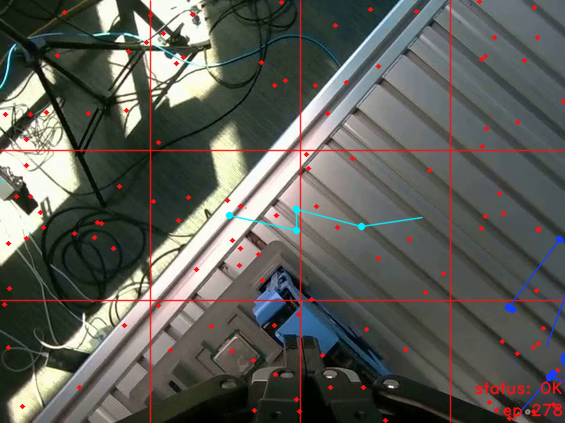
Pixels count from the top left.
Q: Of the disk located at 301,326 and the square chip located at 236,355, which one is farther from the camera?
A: The square chip.
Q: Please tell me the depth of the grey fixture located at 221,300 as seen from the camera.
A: About 32.9 cm.
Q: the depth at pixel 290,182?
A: About 34.4 cm.
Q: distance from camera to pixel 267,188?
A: About 34.1 cm.
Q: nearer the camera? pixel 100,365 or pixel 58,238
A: Pixel 100,365.
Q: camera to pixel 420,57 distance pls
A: About 34.5 cm.
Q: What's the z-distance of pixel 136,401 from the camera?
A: About 31.9 cm.
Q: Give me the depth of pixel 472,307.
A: About 33.6 cm.
